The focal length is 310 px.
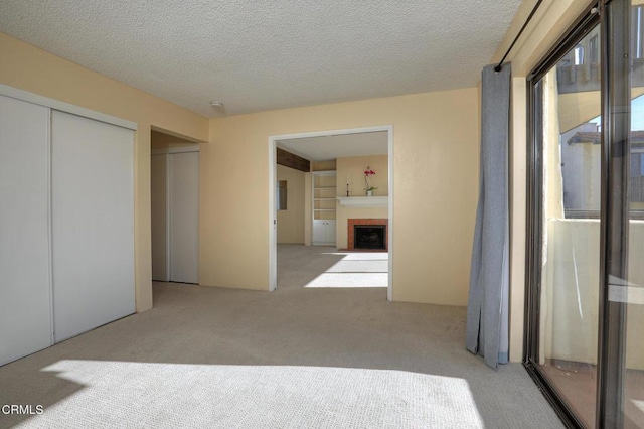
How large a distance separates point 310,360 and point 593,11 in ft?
8.13

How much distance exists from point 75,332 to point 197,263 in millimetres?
1886

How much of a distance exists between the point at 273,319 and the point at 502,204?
2259 mm

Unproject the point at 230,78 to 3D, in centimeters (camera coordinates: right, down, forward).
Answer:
(-89, -134, 304)

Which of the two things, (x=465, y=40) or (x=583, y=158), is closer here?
(x=583, y=158)

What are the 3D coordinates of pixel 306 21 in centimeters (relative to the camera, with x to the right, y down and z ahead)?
(-11, -133, 214)

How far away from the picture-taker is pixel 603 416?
1.31m

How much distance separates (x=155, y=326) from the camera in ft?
9.51

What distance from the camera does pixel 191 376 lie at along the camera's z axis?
2.02m

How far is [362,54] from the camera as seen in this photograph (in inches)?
103

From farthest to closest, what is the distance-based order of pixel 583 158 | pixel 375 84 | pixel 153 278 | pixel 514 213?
pixel 153 278, pixel 375 84, pixel 514 213, pixel 583 158

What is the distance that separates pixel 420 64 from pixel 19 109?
10.7 ft

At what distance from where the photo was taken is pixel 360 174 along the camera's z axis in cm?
837

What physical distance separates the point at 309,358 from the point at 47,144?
8.90 ft

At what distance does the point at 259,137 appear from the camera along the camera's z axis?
13.9 feet

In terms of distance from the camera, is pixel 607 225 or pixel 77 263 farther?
pixel 77 263

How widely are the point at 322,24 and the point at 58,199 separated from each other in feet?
8.48

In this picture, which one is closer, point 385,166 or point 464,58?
point 464,58

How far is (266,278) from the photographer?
4219 mm

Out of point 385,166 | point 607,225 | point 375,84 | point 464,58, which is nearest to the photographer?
point 607,225

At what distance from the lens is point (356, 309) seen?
11.1 feet

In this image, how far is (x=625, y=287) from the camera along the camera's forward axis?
1.20m

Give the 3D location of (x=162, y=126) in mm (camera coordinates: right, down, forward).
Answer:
(-1871, -1033, 3635)
